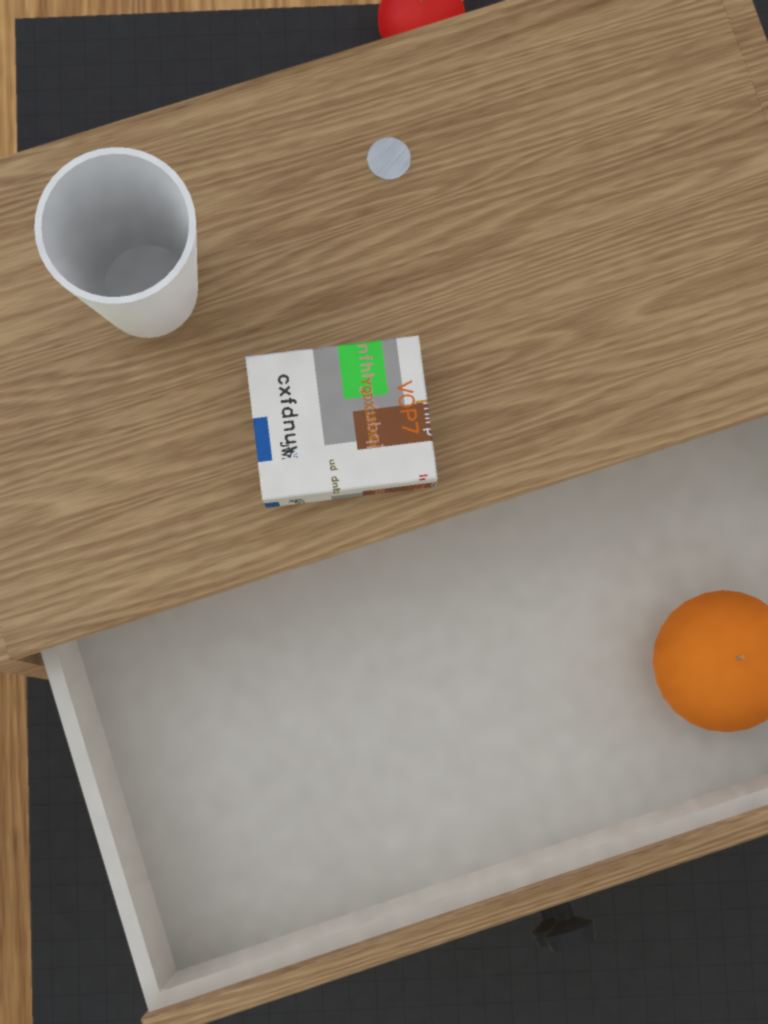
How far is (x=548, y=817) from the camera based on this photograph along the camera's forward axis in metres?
0.949

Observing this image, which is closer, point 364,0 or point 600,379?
point 600,379

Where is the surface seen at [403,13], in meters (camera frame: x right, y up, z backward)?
(0.016, 0.420, -1.433)

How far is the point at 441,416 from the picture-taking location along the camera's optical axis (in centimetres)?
86.6

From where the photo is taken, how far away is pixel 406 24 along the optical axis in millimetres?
1434

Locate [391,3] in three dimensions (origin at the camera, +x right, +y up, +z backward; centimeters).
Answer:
(0.6, 43.0, -144.0)

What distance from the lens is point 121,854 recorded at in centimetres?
88.2

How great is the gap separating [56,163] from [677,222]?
0.323 m

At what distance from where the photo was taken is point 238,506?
860mm

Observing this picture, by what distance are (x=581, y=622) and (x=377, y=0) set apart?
4.674 ft

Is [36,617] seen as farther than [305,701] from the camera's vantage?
No

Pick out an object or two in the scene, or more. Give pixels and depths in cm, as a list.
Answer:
- cup (122, 239): 85.9 cm

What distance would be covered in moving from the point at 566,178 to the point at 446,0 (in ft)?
2.009

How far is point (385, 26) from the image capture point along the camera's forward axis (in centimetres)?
144.8

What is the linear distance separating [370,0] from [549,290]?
1423 mm

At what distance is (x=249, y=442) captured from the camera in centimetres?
86.4

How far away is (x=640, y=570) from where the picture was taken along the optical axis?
96.7 cm

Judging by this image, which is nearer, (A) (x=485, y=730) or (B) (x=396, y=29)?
(A) (x=485, y=730)
